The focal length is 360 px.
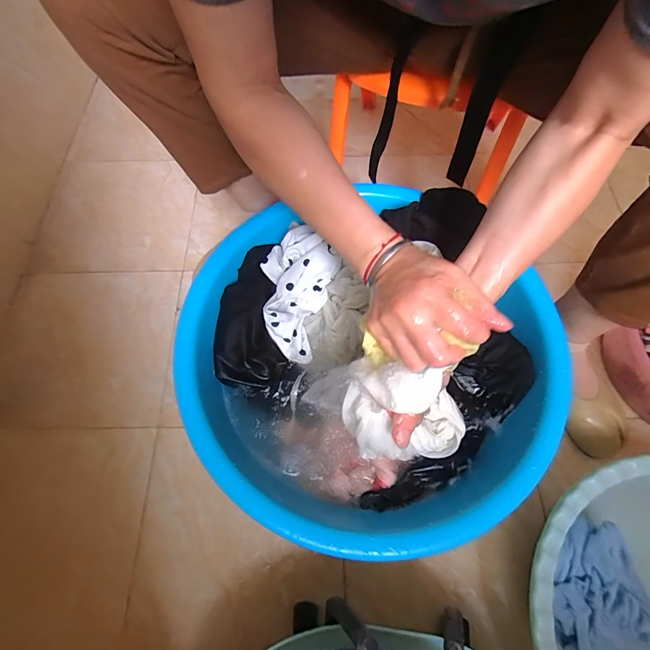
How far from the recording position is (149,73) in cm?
35.5

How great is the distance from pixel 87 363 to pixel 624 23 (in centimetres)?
79.4

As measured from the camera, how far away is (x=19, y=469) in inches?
21.59

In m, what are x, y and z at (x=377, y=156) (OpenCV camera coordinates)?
(0.086, -0.275, 0.580)

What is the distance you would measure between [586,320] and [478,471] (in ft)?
0.827

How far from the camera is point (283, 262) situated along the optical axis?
1.707ft

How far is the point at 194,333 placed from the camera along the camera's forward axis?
0.471m

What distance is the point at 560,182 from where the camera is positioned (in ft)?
1.014

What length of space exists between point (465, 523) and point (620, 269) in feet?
1.064

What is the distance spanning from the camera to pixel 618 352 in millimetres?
587

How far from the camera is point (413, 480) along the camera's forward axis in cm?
46.6

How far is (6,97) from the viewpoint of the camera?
711 millimetres

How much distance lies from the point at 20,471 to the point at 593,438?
2.904 ft

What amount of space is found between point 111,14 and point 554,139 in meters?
0.395

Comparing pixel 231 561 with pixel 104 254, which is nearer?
pixel 231 561

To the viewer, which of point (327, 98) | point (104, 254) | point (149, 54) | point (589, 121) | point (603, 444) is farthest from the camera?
point (327, 98)

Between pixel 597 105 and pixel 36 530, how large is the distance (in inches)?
32.82

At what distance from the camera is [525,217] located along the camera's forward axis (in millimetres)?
325

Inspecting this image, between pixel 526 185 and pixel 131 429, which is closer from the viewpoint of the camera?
pixel 526 185

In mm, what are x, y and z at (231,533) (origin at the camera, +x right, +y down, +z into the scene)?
(-138, 309, 527)

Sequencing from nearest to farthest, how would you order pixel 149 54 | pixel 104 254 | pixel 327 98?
pixel 149 54 → pixel 104 254 → pixel 327 98

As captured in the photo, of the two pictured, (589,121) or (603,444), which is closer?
(589,121)

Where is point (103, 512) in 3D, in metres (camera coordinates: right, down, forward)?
(-0.334, 0.282, 0.536)
